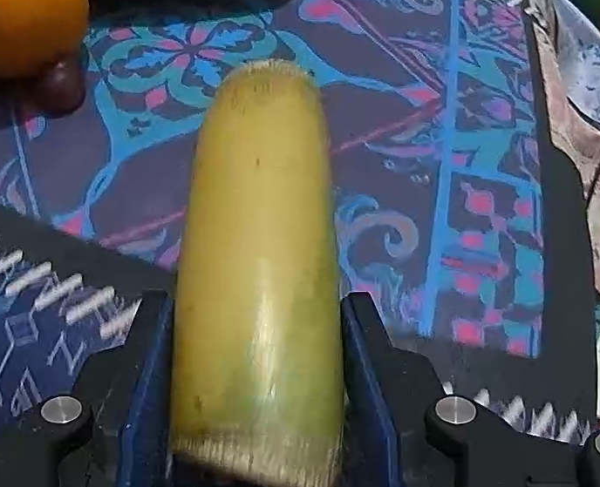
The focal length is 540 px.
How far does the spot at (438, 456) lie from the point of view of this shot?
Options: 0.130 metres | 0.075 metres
0.075 metres
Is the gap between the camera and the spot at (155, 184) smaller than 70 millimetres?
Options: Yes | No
No
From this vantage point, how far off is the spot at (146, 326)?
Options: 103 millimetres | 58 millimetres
103 millimetres
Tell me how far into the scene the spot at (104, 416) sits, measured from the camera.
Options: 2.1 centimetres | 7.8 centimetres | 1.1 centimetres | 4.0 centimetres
7.8 centimetres
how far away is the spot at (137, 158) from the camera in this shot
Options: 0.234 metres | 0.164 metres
0.164 metres
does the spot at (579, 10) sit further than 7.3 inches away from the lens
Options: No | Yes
Yes
